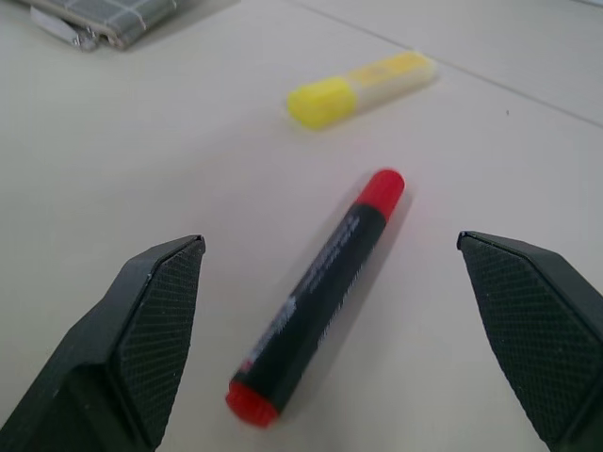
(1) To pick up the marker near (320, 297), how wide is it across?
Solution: 1.7 cm
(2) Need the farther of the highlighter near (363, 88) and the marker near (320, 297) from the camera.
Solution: The highlighter
